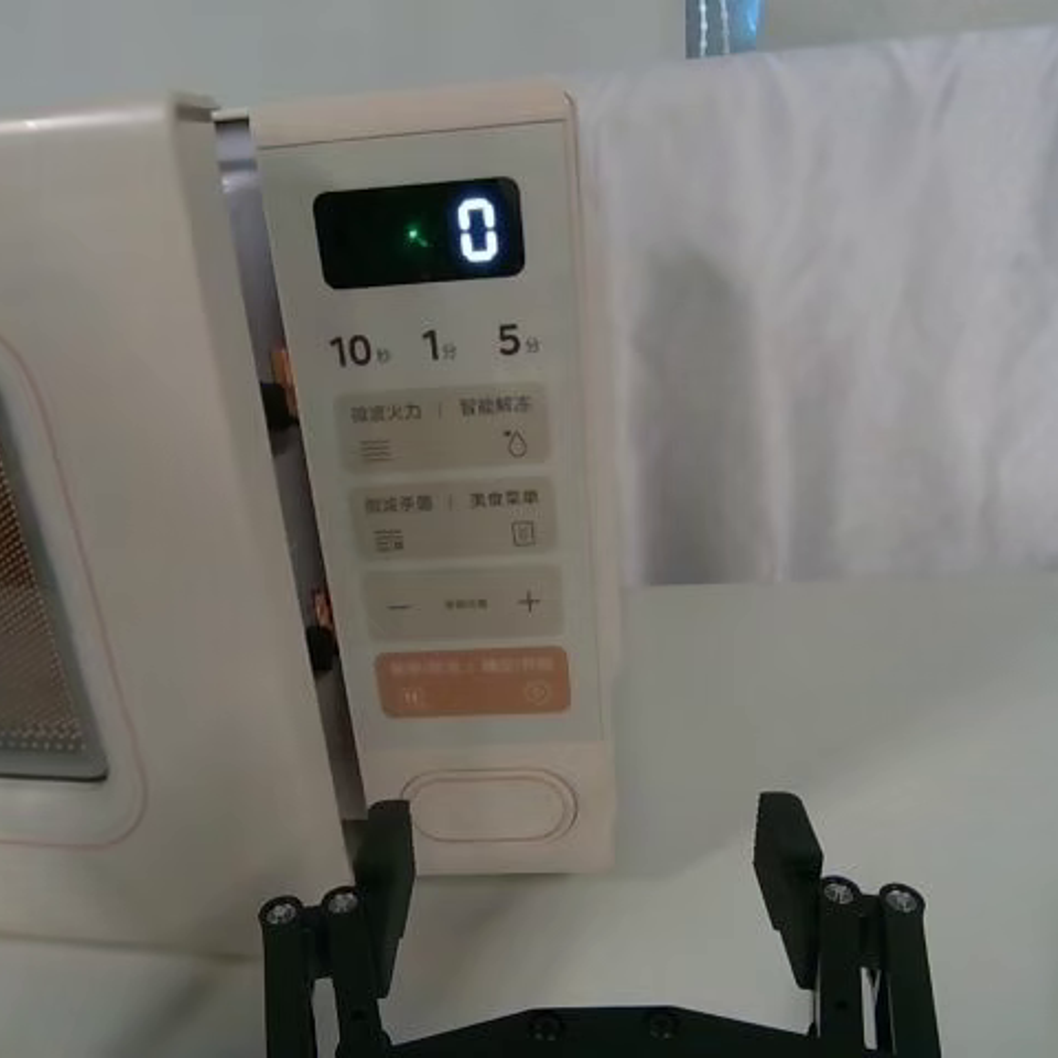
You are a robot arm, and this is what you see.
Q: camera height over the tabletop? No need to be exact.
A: 23 centimetres
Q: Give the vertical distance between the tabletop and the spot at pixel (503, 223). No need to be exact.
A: 22 centimetres
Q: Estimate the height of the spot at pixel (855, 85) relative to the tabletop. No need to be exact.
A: 28 centimetres
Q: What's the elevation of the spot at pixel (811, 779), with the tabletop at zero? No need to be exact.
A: 0 centimetres
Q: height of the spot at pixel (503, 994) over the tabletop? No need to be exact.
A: 0 centimetres
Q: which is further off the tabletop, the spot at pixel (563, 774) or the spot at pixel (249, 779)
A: the spot at pixel (249, 779)
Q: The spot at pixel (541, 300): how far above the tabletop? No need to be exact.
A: 20 centimetres
